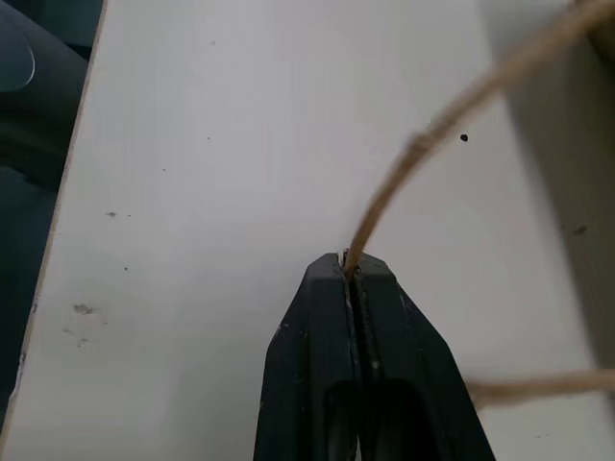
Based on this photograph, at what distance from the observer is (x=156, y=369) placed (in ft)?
0.31

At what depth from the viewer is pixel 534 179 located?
124 mm

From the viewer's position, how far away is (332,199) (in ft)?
0.36

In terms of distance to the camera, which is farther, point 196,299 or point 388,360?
point 196,299

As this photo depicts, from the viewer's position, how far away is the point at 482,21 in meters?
0.14

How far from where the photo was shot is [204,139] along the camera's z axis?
11.4 centimetres

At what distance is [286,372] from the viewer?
0.06m

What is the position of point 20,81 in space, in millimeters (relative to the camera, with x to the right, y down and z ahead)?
(-176, -94, 233)

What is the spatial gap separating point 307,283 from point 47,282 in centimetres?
7.0

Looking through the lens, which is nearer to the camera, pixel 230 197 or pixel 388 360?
pixel 388 360

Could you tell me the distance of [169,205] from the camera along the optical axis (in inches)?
4.20

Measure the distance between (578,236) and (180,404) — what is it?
13.0cm

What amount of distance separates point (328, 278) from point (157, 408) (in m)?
0.06

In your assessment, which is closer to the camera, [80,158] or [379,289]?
[379,289]

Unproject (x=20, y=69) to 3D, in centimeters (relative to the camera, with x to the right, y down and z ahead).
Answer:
(-17.6, -10.1, 23.4)

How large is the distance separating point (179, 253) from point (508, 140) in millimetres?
111

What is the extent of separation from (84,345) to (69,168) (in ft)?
0.16

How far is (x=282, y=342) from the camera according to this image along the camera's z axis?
0.07m

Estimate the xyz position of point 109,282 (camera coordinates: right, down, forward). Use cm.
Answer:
(-5.1, 1.3, 9.9)

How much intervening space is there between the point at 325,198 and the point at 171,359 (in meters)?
0.06

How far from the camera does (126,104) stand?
113mm
